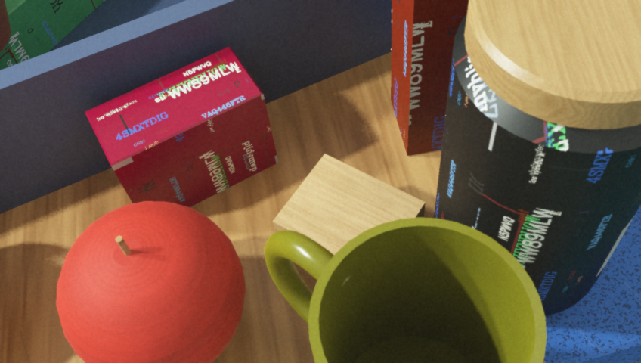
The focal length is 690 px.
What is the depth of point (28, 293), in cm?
32.0
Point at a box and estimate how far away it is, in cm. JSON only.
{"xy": [187, 132], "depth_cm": 29.8}
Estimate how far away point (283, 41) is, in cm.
34.3
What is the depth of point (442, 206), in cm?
27.0
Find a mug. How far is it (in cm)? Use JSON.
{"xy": [412, 296], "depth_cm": 25.6}
